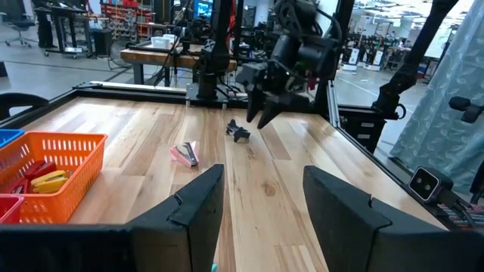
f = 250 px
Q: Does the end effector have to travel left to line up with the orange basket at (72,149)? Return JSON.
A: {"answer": true}
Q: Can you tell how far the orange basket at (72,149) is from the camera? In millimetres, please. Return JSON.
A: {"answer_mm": 376}
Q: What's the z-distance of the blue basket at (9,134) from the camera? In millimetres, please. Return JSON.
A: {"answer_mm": 347}
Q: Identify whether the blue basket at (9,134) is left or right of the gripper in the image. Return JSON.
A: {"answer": "left"}
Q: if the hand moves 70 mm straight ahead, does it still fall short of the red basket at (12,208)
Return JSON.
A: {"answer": true}
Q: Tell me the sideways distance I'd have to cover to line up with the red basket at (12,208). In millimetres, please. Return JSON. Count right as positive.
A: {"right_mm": -221}
